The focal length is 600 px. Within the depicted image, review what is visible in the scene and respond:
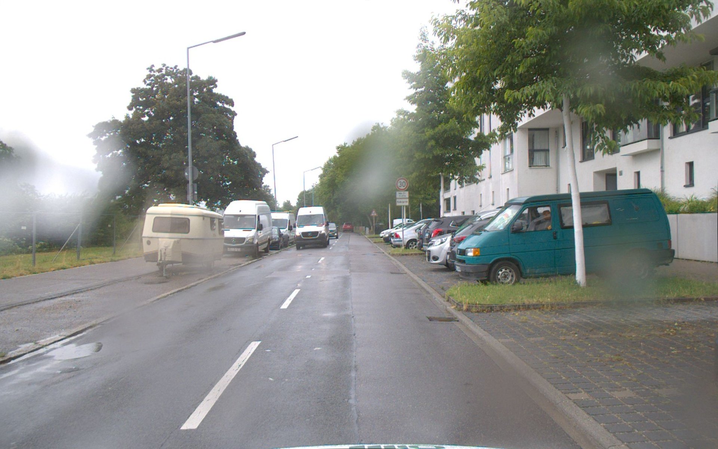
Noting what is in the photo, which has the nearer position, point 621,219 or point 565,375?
point 565,375

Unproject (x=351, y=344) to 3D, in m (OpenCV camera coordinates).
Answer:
(-0.17, 1.45, 7.47)

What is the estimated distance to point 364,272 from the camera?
1789 centimetres

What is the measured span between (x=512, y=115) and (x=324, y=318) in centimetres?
677

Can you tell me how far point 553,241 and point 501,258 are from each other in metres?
1.13

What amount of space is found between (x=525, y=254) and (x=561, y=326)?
4.57 meters

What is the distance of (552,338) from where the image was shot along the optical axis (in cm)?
764

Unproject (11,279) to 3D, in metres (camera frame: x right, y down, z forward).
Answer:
(-10.00, 1.58, 17.06)

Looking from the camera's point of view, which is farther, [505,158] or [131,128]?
[131,128]

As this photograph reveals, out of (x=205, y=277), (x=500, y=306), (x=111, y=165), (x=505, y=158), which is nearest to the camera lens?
(x=500, y=306)

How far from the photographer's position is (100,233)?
135ft

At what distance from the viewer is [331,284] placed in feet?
47.3

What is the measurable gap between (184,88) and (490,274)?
55.1 meters

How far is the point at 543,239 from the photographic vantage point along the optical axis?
12.9m

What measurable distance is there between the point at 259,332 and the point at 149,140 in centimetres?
6248

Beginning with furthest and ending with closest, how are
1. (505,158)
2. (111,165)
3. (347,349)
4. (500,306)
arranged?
(111,165) > (505,158) > (500,306) > (347,349)

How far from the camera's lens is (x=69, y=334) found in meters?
9.21

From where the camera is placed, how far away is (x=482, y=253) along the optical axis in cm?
1283

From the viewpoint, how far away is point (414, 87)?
2941 centimetres

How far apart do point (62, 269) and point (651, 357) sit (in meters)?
19.3

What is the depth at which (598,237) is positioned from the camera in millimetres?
12915

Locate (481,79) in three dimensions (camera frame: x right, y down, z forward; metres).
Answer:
(2.20, -2.54, 11.37)

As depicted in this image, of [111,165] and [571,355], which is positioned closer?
[571,355]
